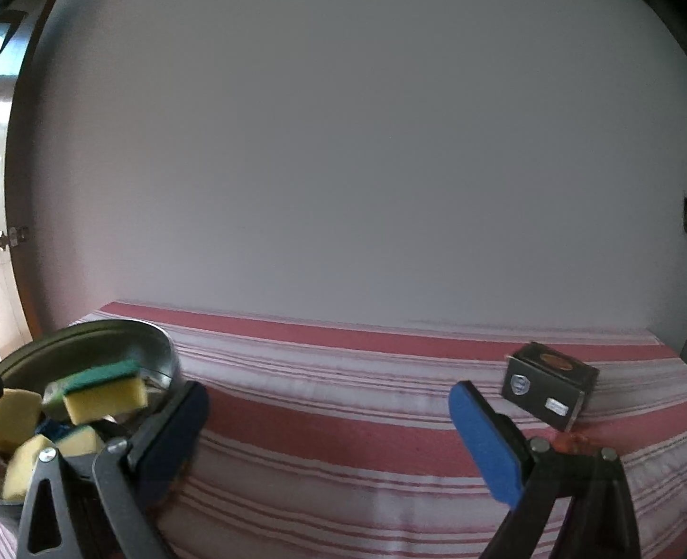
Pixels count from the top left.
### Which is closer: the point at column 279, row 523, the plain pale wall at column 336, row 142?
The closer one is the point at column 279, row 523.

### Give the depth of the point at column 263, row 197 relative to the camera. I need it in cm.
39.3 cm.

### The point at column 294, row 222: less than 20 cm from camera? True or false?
false

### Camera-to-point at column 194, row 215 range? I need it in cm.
About 41.6 cm from the camera.

